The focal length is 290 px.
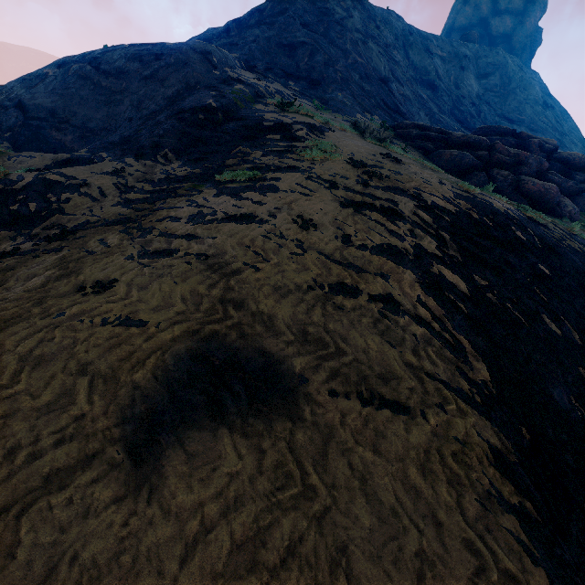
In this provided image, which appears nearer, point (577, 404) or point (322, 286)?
point (322, 286)

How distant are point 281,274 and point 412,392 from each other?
2.34 meters

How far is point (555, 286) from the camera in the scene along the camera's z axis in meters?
7.51

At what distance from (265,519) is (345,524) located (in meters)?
0.57

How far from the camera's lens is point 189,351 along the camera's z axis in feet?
10.1

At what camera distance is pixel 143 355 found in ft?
9.91

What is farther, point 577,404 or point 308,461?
point 577,404

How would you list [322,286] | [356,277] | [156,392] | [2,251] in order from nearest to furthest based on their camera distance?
[156,392] → [322,286] → [356,277] → [2,251]

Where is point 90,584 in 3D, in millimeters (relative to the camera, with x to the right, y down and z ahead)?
(-1136, 1646, 1648)

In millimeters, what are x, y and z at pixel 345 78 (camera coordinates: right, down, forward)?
(4308, -17267, 23562)

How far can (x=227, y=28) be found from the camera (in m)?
27.9

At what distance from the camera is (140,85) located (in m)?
16.2

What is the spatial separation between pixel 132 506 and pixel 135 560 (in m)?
0.29

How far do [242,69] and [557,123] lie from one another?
192 feet

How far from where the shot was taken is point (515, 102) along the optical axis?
46156mm

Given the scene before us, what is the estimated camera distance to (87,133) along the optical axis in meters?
16.3

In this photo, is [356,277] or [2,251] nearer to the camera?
[356,277]

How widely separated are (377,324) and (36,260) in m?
5.78

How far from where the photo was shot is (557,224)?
12641 mm

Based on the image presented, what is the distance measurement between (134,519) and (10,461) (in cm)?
109

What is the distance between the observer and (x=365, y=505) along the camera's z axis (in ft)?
7.10

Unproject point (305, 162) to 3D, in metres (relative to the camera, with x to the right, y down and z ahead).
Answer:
(0.40, -3.91, 8.78)

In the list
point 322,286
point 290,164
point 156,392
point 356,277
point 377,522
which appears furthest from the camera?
point 290,164
